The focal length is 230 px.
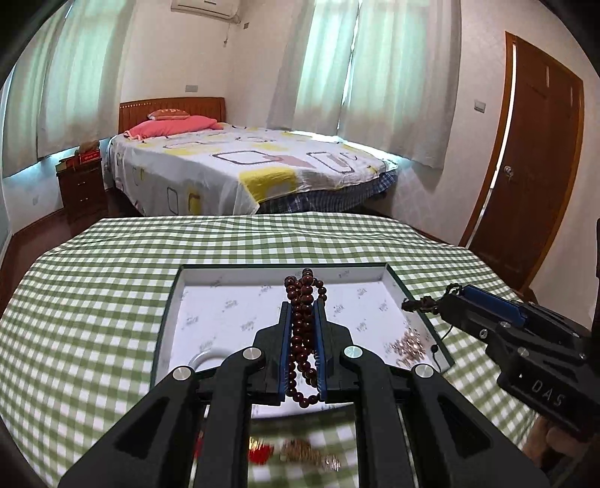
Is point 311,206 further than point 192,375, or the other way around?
point 311,206

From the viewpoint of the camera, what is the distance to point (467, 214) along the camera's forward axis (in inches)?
55.82

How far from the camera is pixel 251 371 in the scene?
71mm

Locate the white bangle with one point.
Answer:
(204,359)

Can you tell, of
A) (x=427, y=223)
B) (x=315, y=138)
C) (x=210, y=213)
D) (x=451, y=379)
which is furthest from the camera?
(x=315, y=138)

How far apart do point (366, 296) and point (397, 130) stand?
1.54 metres

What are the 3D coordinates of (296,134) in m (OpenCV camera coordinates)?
(-0.059, -1.037, 1.868)

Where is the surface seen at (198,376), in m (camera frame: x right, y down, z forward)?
(-0.038, 0.045, 0.068)

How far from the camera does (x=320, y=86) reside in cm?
159.4

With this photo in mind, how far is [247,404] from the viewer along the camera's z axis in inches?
2.28

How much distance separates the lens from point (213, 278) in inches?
12.34

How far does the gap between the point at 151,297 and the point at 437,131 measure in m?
1.76

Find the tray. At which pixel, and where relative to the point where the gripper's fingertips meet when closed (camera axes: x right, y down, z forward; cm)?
(165,330), offset (-15.2, 5.4, 8.1)

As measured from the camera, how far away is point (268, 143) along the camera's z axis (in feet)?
3.88

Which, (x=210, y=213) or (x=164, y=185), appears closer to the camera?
(x=210, y=213)

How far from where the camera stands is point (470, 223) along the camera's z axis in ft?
4.67

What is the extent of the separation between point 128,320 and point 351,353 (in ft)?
0.98

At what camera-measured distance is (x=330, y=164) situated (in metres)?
1.04

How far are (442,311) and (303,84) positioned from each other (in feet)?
6.93
